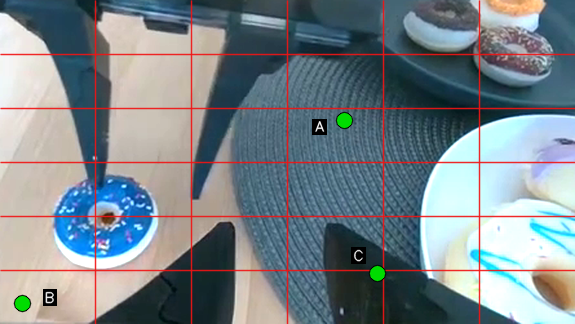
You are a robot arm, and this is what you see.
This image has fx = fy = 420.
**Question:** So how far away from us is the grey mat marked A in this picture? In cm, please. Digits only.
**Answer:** 26.6

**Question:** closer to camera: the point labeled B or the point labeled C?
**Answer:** point labeled C

